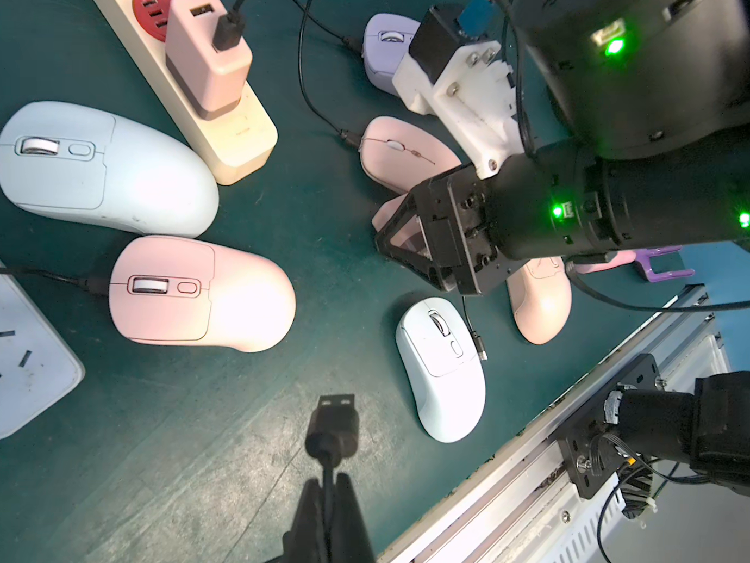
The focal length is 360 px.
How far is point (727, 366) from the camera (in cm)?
53.7
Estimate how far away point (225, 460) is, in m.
0.225
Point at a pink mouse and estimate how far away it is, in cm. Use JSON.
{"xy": [193, 293], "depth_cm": 19.9}
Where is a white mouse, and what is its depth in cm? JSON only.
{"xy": [84, 166], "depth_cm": 18.5}
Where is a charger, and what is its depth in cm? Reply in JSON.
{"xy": [207, 50], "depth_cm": 17.7}
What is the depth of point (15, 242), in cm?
19.4
